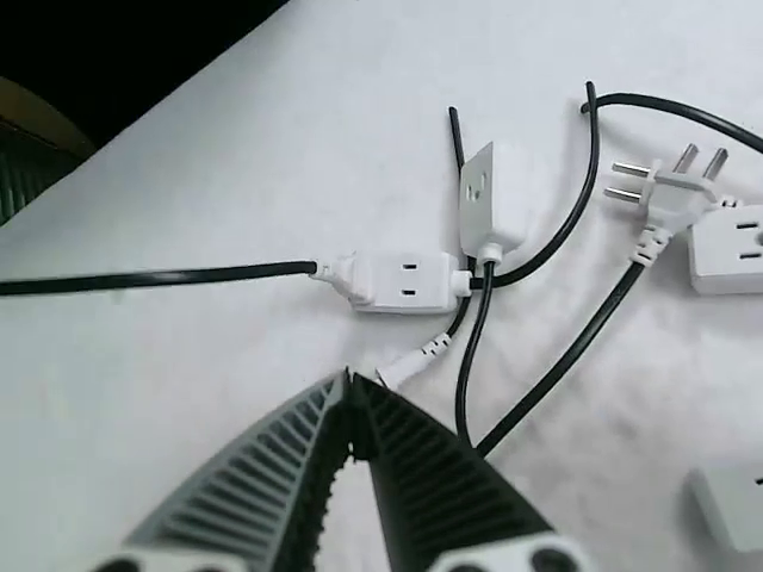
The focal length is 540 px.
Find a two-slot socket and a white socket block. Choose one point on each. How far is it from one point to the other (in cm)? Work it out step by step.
Two-slot socket: pixel (399, 280), depth ≈ 22.6 cm
White socket block: pixel (730, 244), depth ≈ 19.4 cm
Difference across the image ≈ 11.7 cm
Depth difference = 22.6 - 19.4 = 3.2 cm
Straight-line distance = sqrt(difference across the image^2 + depth difference^2) = sqrt(11.7^2 + 3.2^2) = 12.1 cm
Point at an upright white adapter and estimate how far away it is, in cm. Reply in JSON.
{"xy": [483, 200], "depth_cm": 22.5}
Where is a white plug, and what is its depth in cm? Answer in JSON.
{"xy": [670, 192], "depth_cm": 19.8}
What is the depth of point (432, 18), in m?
0.27
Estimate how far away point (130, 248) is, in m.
0.30
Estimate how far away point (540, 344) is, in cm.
22.0
